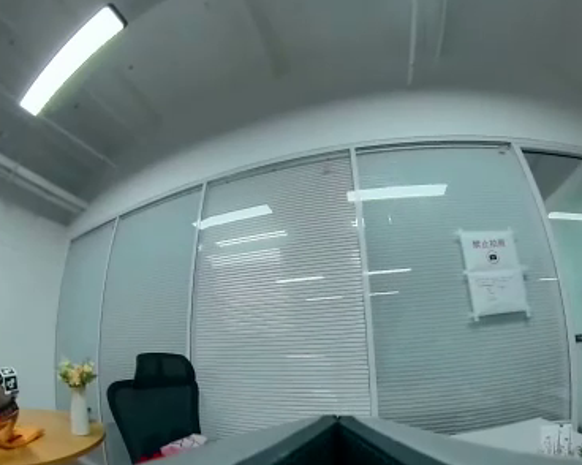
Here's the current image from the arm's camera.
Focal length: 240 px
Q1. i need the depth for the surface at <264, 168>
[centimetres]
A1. Estimated at 169.9 centimetres.

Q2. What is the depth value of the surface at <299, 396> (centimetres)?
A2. Approximately 98.4 centimetres.

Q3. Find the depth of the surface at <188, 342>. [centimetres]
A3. I'd estimate 131.6 centimetres.

